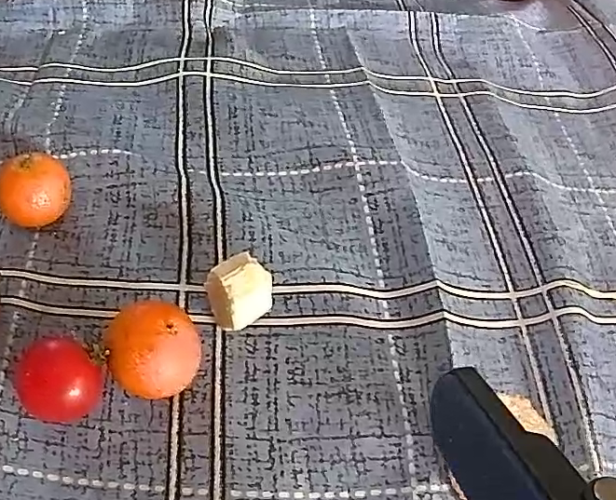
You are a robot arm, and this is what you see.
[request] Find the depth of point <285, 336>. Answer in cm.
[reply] 23.1
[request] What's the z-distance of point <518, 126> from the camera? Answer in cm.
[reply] 32.7
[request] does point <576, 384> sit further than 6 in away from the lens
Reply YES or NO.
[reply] YES.
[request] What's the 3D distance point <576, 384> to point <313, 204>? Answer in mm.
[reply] 151
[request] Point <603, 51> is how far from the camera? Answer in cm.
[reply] 37.3
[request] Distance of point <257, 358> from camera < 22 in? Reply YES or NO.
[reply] YES.
